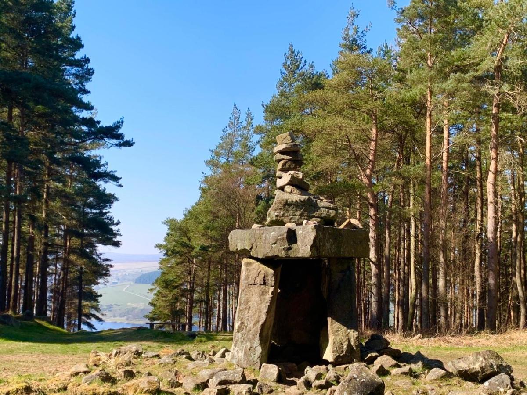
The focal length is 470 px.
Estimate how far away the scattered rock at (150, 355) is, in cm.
960.2
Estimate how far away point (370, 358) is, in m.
8.570
